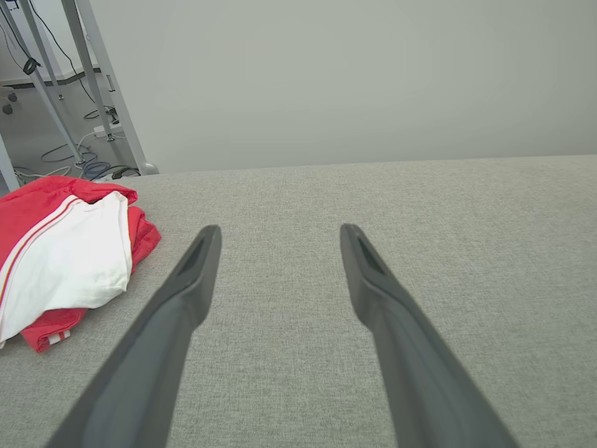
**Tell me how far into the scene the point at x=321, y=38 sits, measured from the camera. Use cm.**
about 53.6 cm

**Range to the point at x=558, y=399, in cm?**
about 20.6 cm

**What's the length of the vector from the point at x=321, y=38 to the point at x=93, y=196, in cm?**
about 46.3 cm

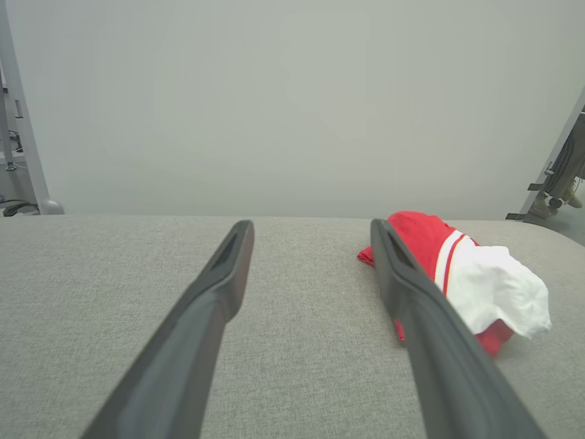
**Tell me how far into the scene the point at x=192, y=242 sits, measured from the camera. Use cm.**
about 37.5 cm

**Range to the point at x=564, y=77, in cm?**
about 61.9 cm

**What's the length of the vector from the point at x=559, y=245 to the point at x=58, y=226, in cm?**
about 80.9 cm

